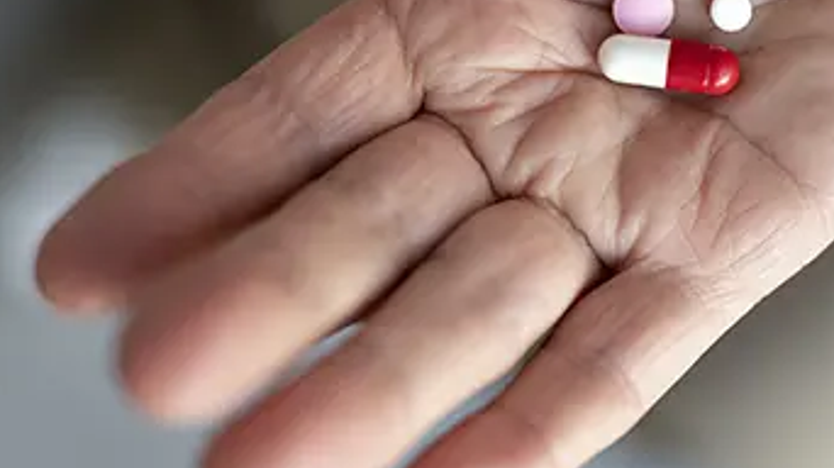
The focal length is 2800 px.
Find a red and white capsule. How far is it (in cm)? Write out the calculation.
Location: (669, 64)
Opposite edges: (598, 57), (740, 74)
Size in the image = sqrt((740 - 598)**2 + (74 - 57)**2) = 143 px
Real size ~ 2.1 cm
Depth = focal length * real size / size in the image = 2800 * 2.1 / 143 = 41.1 cm
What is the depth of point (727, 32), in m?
0.424
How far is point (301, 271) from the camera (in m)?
0.391
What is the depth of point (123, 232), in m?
0.398
